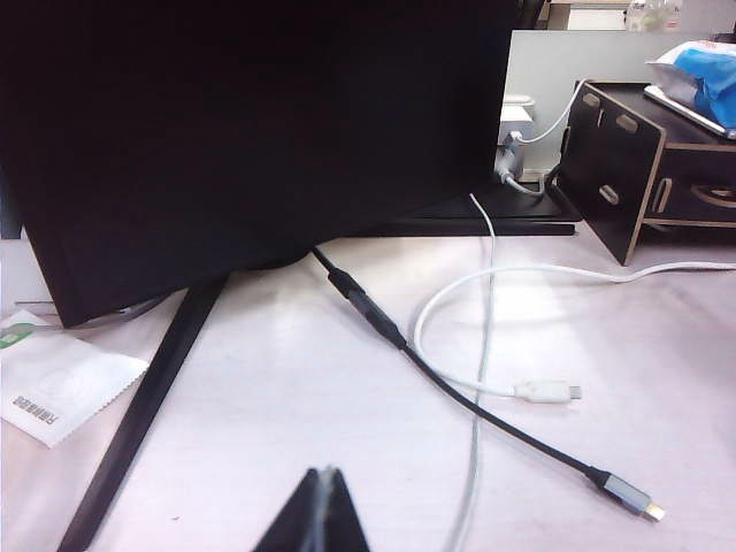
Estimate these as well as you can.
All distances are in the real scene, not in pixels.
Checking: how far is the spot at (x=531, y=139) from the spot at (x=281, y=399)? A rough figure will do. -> 45 centimeters.
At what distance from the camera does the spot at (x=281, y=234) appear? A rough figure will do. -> 38 centimeters.
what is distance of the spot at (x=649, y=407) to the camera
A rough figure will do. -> 32 centimeters.
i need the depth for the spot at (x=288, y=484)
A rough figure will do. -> 27 centimeters.
